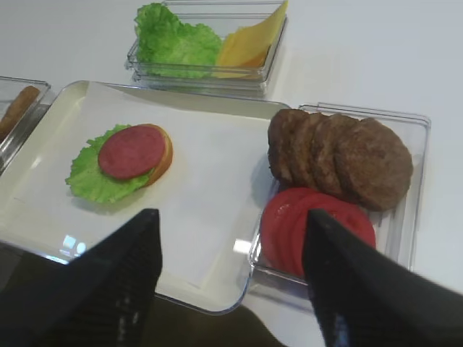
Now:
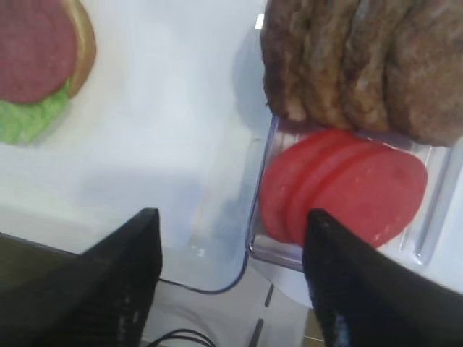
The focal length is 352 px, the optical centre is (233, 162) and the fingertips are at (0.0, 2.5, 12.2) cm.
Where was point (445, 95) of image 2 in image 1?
[373, 176]
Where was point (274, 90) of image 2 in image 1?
[274, 157]
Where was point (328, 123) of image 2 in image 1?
[304, 182]
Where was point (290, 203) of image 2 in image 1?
[281, 228]
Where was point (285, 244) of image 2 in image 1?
[277, 265]
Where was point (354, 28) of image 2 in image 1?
[315, 134]
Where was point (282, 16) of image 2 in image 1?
[278, 122]
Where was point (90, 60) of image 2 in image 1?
[167, 164]
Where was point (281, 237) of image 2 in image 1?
[273, 255]
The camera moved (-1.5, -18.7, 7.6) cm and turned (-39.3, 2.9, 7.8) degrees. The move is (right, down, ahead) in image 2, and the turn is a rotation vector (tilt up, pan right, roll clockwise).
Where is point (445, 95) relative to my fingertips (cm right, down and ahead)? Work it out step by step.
Match in image 1: (373, 176)
Lens distortion: small
Without the rotation = (373, 176) rotated by (39.3, -2.9, -7.8) degrees = (368, -126)
Shift in y = -126 - 95 = -221 px
Pixels from centre = -126 - 162 = -288 px
Depth = (focal length * move down - pixels from centre * move ahead) / shift = (352 * (-18.7) - (-288) * 7.6) / (-221) = (-6582.4 - (-2188.8)) / (-221) = -4393.6 / (-221) = 19.9 cm
Right of the camera = (x - centre x) * depth / focal length = (445 - 233) * 19.9 / 352 = 12.0 cm
Down from the camera = (y - centre y) * depth / focal length = (95 - 162) * 19.9 / 352 = -3.8 cm
From the fingertips = (right, down, depth) - fingertips = (12.0, -3.8, 19.9) - (0.0, 2.5, 12.2) = (12.0, -6.3, 7.7) cm
Is that point where the fingertips would close? no
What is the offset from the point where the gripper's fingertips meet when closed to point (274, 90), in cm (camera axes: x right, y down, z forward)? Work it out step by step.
Match in image 1: (274, 157)
Lens distortion: small
Without the rotation = (274, 157) rotated by (39.3, -2.9, -7.8) degrees = (243, -140)
Shift in y = -140 - 90 = -230 px
Pixels from centre = -140 - 162 = -302 px
Depth = (focal length * move down - pixels from centre * move ahead) / shift = (352 * (-18.7) - (-302) * 7.6) / (-230) = (-6582.4 - (-2295.2)) / (-230) = -4287.2 / (-230) = 18.6 cm
Right of the camera = (x - centre x) * depth / focal length = (274 - 233) * 18.6 / 352 = 2.2 cm
Down from the camera = (y - centre y) * depth / focal length = (90 - 162) * 18.6 / 352 = -3.8 cm
From the fingertips = (right, down, depth) - fingertips = (2.2, -3.8, 18.6) - (0.0, 2.5, 12.2) = (2.2, -6.3, 6.4) cm
Is that point where the fingertips would close? no
